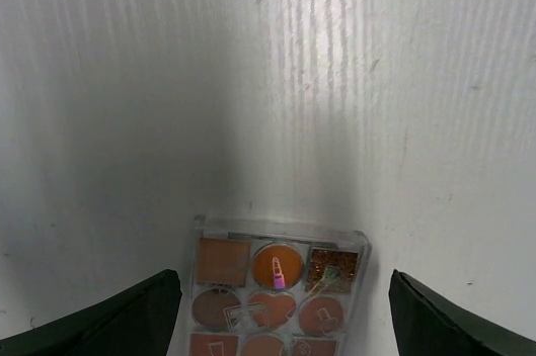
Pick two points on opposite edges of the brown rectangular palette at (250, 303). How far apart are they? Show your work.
Physical size: about 6.8 cm
Endpoints: (190, 299), (354, 311)
Size in the image = sqrt((354 - 190)^2 + (311 - 299)^2) = 164 px
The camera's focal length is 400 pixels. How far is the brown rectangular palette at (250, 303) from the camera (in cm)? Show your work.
Depth = focal length * physical size / size in the image = 400 * 6.8 / 164 = 16.6 cm
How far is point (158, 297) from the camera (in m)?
0.13
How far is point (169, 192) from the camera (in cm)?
13.9
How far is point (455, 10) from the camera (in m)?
0.13
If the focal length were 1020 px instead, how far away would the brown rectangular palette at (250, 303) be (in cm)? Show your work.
Depth = focal length * physical size / size in the image = 1020 * 6.8 / 164 = 42.3 cm
